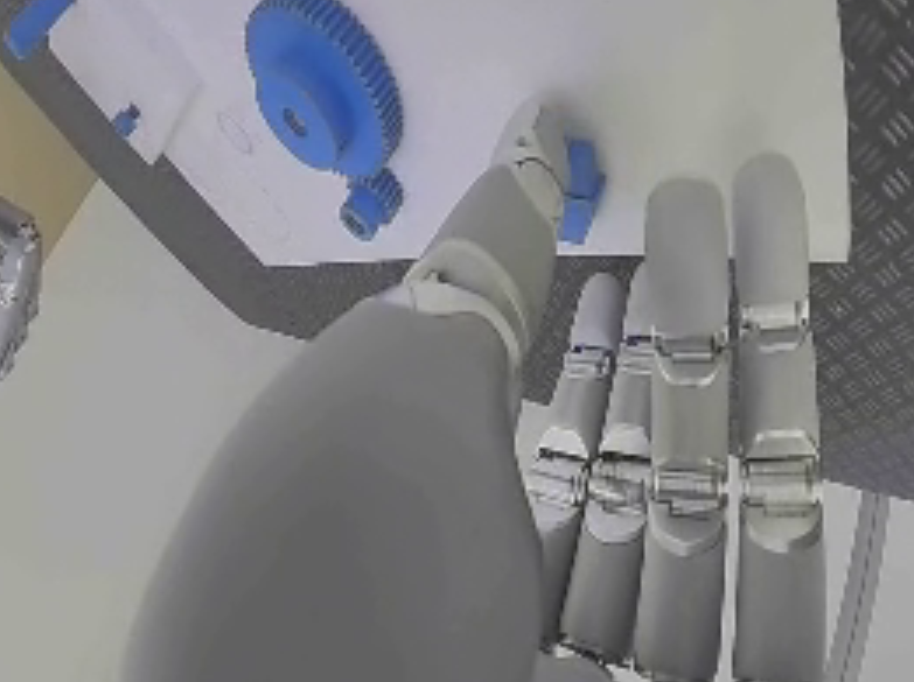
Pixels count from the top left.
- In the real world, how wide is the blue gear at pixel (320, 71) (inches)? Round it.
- 2 in
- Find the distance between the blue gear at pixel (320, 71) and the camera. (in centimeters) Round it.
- 13 cm
